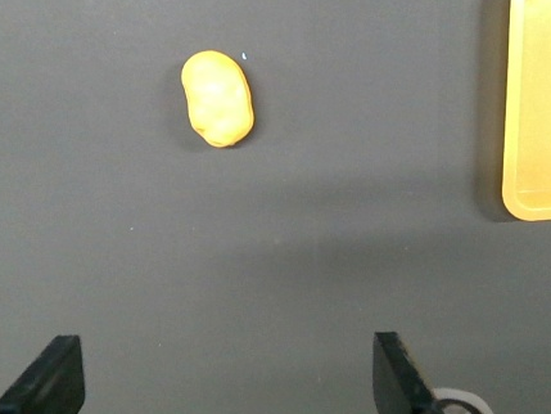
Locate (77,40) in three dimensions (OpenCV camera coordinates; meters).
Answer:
(-0.198, -0.166, 0.481)

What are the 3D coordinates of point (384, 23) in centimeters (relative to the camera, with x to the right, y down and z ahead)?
(11.1, -18.8, 50.1)

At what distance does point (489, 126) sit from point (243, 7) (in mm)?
292

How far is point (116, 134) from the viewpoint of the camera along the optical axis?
0.510 m

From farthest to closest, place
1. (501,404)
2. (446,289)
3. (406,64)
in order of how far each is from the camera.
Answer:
(501,404), (446,289), (406,64)

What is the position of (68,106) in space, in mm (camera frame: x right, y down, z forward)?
(-212, -104, 498)

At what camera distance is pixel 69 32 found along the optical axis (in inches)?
18.85

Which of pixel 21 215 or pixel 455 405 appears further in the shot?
pixel 21 215

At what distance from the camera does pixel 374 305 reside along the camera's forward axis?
588 mm

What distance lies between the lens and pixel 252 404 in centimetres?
61.2

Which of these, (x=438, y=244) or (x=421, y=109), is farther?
(x=438, y=244)

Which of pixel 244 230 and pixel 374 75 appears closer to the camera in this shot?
pixel 374 75

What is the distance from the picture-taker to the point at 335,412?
624 millimetres

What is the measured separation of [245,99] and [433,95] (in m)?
0.203

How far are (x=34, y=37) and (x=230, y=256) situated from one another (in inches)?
11.95

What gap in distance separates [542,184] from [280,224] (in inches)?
11.62

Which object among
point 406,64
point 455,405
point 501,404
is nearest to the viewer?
point 455,405

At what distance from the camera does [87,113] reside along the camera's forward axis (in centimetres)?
50.2

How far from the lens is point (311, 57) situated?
0.505 m

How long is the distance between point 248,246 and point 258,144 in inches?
4.49

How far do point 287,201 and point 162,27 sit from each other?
22.2 cm

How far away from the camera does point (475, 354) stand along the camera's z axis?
61.7cm

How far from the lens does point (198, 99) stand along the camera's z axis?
0.464 metres
